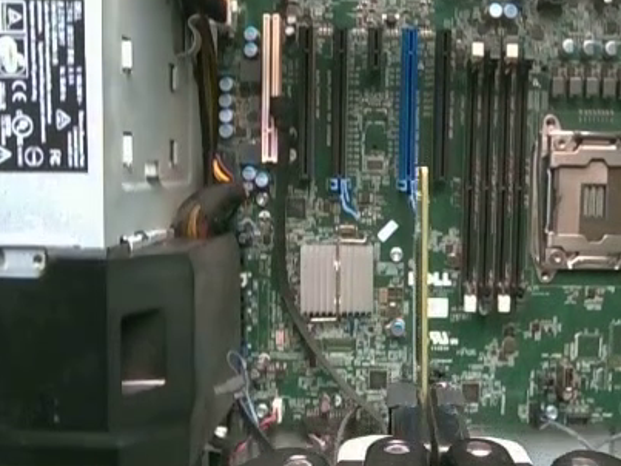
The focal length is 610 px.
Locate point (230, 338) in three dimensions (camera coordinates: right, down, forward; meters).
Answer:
(-0.041, 0.055, 0.329)

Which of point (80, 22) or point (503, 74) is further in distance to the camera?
point (503, 74)

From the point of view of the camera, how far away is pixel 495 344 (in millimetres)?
373

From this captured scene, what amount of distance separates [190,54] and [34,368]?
0.587 ft

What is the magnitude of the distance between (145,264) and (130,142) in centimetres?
5.3

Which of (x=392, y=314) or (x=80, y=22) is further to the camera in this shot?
(x=392, y=314)

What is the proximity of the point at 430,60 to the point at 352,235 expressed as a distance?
0.116 m

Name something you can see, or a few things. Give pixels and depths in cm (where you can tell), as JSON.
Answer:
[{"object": "motherboard", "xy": [520, 352], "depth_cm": 37.2}, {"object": "ram", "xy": [422, 269]}]

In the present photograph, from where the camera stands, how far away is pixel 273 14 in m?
0.365

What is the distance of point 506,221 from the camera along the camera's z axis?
1.186ft

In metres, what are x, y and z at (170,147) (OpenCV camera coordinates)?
(-0.070, -0.043, 0.315)

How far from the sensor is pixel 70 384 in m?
0.242

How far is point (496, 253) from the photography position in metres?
0.364

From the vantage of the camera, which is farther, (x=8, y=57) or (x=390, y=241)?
(x=390, y=241)

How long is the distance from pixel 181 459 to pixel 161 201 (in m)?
0.117

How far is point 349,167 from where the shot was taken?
14.57 inches

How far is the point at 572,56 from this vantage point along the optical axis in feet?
1.150

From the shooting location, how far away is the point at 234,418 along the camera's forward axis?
0.363 metres
